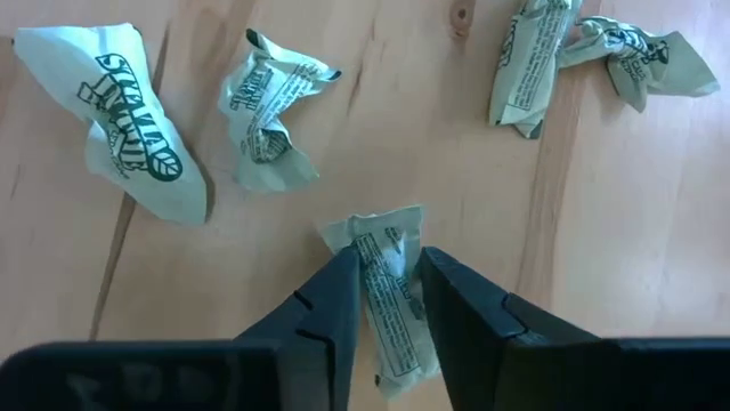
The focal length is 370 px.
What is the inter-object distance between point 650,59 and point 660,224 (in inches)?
2.20

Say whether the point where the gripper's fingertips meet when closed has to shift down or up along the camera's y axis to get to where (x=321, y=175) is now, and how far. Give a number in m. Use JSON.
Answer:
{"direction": "up", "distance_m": 0.027}

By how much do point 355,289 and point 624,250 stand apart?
10.0cm

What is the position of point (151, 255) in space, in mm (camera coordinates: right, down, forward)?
(-58, 14, 102)

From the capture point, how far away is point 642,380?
36 millimetres

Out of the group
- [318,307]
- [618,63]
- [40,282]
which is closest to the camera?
[318,307]

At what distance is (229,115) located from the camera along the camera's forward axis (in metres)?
0.10

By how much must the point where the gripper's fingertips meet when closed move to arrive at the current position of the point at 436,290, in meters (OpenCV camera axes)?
(0.008, 0.003, -0.015)

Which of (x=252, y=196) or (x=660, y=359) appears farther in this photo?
(x=252, y=196)

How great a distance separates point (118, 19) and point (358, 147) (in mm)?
75

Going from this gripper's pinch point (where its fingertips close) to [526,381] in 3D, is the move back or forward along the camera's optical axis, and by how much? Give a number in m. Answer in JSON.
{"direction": "back", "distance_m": 0.053}

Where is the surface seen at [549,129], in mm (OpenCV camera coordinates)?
(62, -25, 122)

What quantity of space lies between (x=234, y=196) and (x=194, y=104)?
0.03 m

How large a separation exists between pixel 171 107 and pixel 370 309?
0.260ft

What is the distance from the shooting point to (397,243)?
4.13 inches

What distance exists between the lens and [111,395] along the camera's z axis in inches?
1.40

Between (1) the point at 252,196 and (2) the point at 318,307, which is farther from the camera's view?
(1) the point at 252,196

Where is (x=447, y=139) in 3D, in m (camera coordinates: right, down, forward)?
(0.027, -0.020, 0.116)

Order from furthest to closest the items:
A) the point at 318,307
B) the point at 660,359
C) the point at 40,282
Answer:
the point at 40,282, the point at 318,307, the point at 660,359

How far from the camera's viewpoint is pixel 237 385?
35mm

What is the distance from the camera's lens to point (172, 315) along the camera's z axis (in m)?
0.10

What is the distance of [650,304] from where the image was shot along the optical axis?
128 mm

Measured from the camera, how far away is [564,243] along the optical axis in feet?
0.40

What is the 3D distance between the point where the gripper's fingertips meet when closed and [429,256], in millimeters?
11

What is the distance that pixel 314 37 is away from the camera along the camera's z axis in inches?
4.33

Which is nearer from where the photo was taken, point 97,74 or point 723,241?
point 97,74

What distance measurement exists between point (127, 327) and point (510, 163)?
0.12 m
